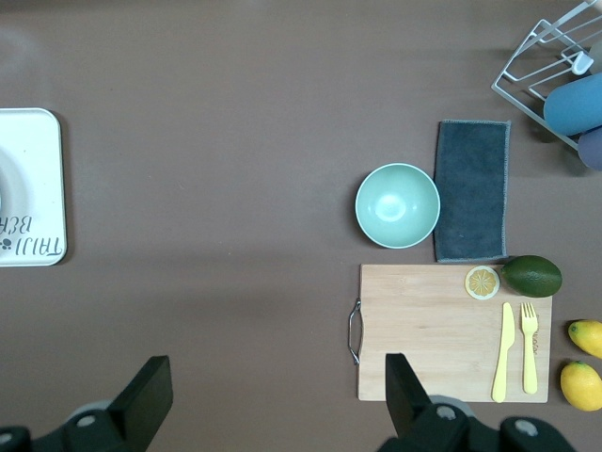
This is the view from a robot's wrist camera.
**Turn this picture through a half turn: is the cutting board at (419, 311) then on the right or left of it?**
left

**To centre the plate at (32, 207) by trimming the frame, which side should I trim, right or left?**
right

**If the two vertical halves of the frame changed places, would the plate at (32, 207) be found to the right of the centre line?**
yes

